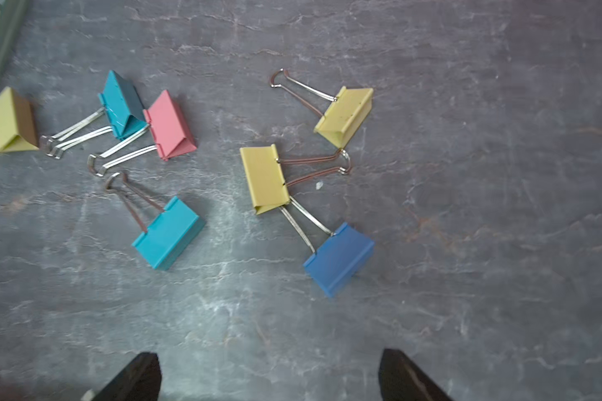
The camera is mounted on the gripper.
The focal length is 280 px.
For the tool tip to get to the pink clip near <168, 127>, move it 0.09 metres to the left, 0.04 metres up and 0.19 metres forward.
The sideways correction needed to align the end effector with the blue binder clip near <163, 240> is 0.08 metres to the left.
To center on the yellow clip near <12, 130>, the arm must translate left.
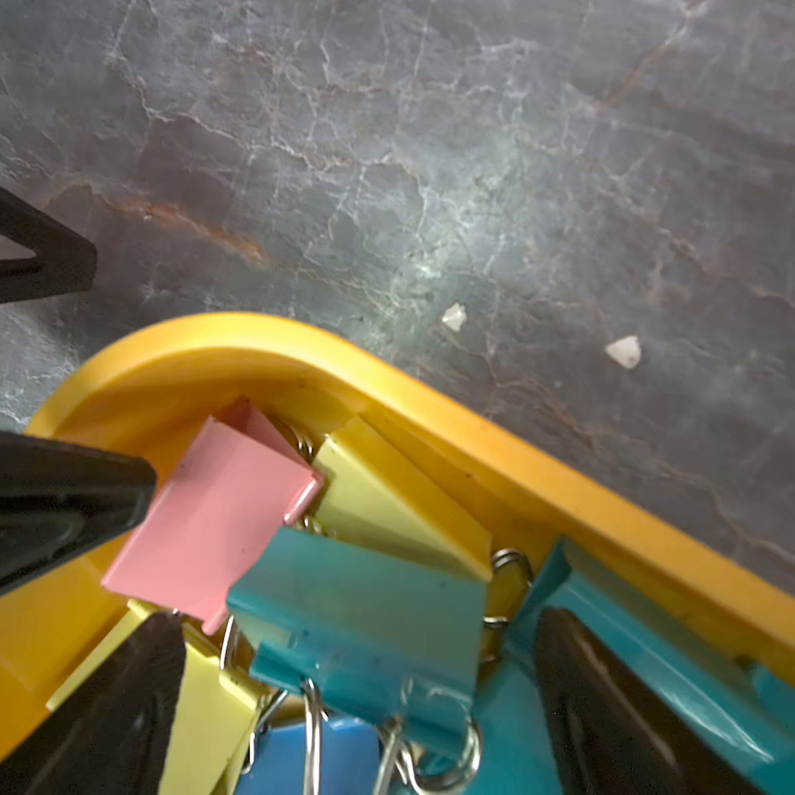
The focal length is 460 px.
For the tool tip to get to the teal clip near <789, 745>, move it 0.09 metres to the right, 0.02 metres down and 0.01 metres back.
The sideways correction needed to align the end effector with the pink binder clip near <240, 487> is 0.03 metres to the left.
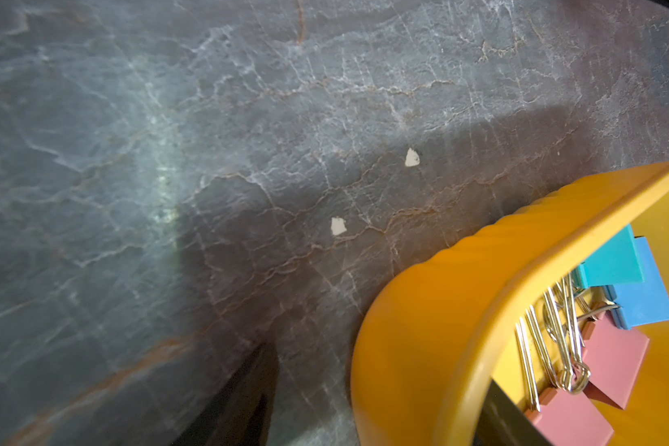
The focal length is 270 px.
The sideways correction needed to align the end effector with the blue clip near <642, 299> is 0.18 metres to the right.
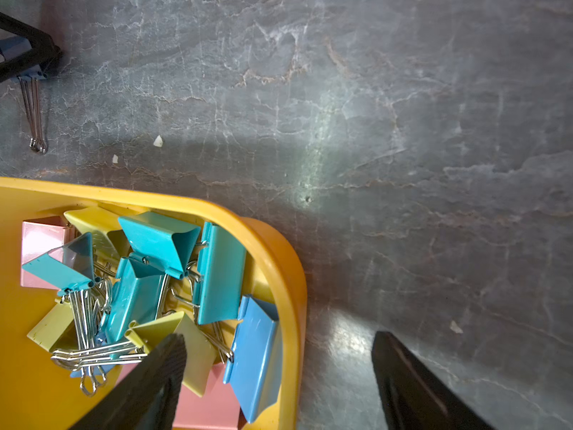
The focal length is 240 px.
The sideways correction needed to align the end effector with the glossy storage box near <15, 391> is 0.18 metres to the left.
